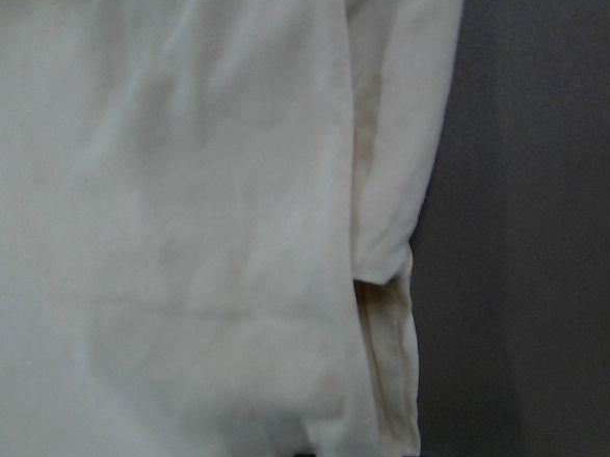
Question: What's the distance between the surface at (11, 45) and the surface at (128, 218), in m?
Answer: around 0.07 m

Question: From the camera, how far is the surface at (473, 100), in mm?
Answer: around 144 mm

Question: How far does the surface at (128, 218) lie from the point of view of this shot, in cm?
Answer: around 17 cm

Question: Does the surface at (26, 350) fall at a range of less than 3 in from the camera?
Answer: no

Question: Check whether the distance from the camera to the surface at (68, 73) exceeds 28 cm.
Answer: no

